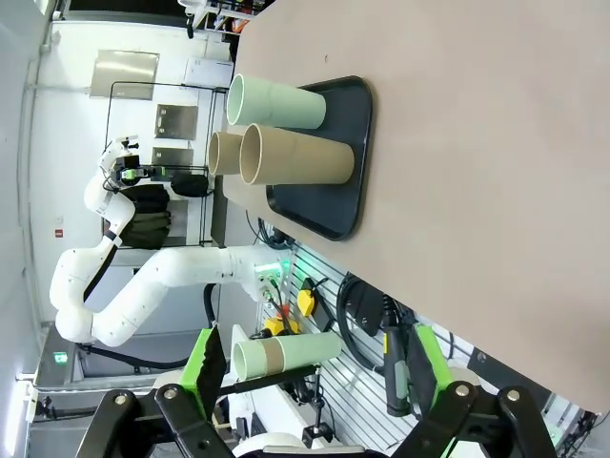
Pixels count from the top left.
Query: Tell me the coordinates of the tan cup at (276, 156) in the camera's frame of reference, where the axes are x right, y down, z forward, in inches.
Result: (-1.5, -4.3, 17.5)
